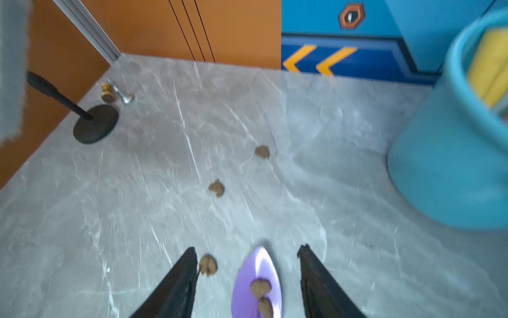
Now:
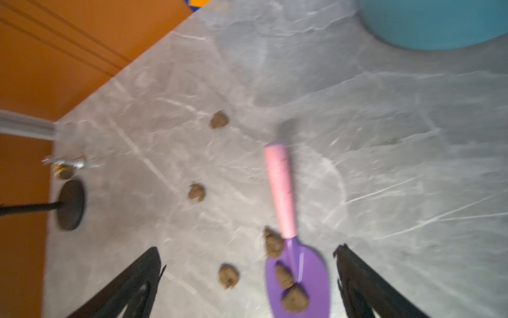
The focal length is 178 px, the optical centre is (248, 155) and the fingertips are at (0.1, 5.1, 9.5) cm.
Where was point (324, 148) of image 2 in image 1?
[325, 221]
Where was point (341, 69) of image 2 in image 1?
[360, 179]
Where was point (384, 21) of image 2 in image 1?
[398, 172]
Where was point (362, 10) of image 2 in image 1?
[388, 155]
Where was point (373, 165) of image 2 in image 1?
[351, 253]
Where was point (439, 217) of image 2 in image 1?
[375, 313]
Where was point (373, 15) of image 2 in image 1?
[393, 164]
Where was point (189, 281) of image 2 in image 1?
[170, 250]
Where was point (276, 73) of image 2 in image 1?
[318, 151]
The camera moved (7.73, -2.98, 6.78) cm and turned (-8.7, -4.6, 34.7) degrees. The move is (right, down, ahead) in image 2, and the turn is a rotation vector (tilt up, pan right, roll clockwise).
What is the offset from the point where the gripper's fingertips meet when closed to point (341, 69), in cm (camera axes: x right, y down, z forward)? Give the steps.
Match in image 1: (360, 179)
Lens distortion: small
With the camera's turn undone = (360, 179) rotated by (8.7, 4.6, -34.7) degrees = (368, 76)
Parallax in x = 368 − 341 = 27 px
Pixels from centre = 368 − 248 = 120 px
Depth = (focal length × move right − pixels from centre × move ahead) / parallax = (178 × 7.73 − 120 × 6.78) / 27 = (1375.94 − 813.6) / 27 = 562.34 / 27 = 20.8 cm
Right of the camera ≈ 10.9 cm
Down from the camera ≈ -9.4 cm
From the fingertips = (right, down, depth) − fingertips = (10.9, -9.4, 20.8) − (0.1, 5.1, 9.5) = (10.8, -14.5, 11.3) cm
Between the fingers? no
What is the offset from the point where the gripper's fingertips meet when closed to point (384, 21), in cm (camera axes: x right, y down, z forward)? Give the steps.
Match in image 1: (398, 172)
Lens distortion: small, but non-square pixels can throw off triangulation
Estimated depth ≈ 18.6 cm
Right of the camera ≈ 14.2 cm
Down from the camera ≈ -13.0 cm
From the fingertips = (right, down, depth) − fingertips = (14.2, -13.0, 18.6) − (0.1, 5.1, 9.5) = (14.1, -18.1, 9.1) cm
Between the fingers? no
